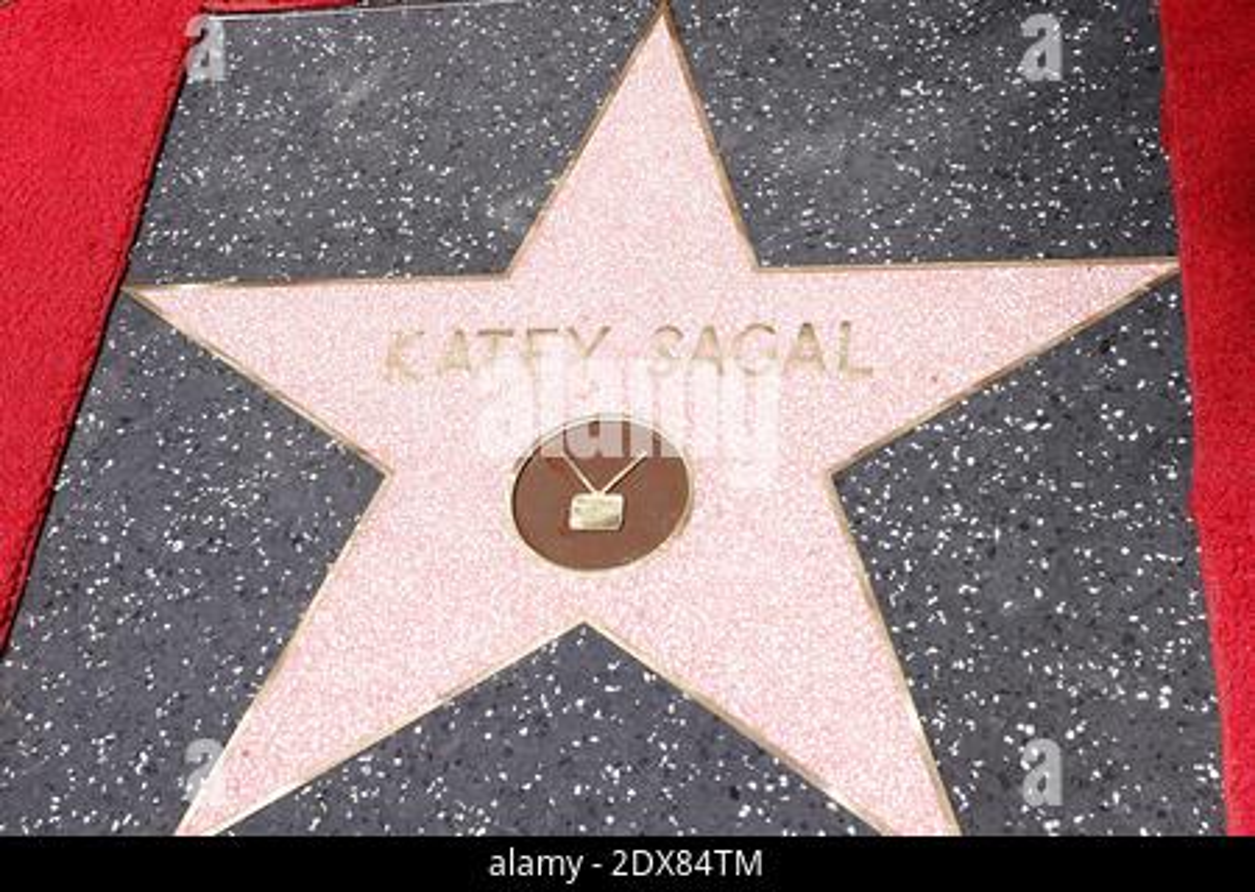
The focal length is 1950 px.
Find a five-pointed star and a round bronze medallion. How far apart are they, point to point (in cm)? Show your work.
Five-pointed star: at (734, 544), depth ≈ 134.0 cm
Round bronze medallion: at (601, 494), depth ≈ 136.9 cm
Difference across the image ≈ 9.8 cm
Depth difference = 136.9 - 134.0 = 2.9 cm
Distance = √(difference across the image² + depth difference²) = √(9.8² + 2.9²) = 10.2 cm
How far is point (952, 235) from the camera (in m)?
1.46
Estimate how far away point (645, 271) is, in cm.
146.1
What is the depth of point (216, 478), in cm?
142.7
